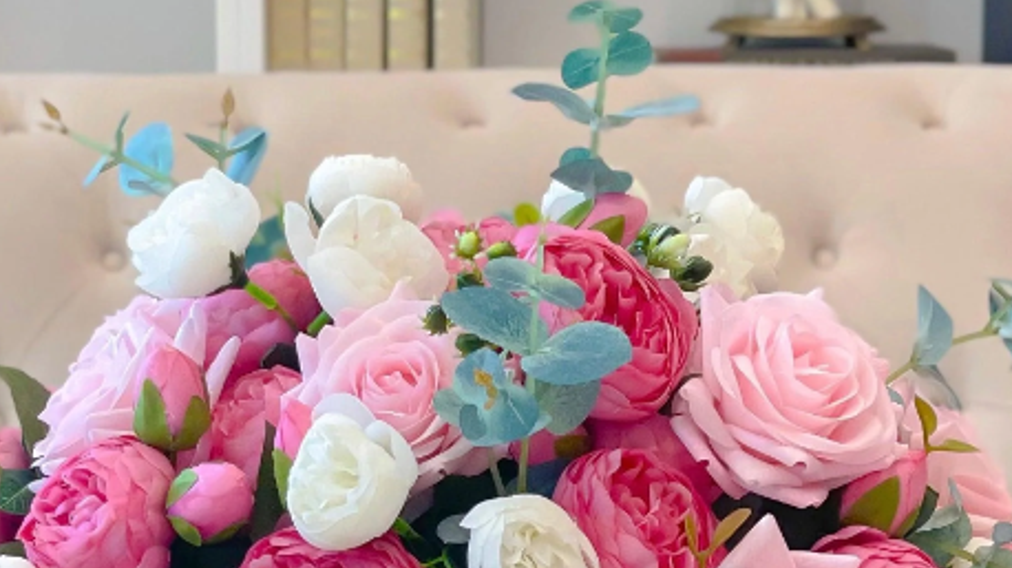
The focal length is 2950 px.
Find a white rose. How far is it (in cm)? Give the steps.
Pixel: (365, 255)
Edges: (286, 237), (447, 272)
Size in the image = √((447 − 286)² + (272 − 237)²) = 165 px
Real size ≈ 5.4 cm
Distance = focal length × real size ÷ size in the image = 2950 × 5.4 ÷ 165 = 96.5 cm
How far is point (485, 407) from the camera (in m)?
0.877
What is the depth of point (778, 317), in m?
0.943
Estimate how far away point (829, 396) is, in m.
0.924
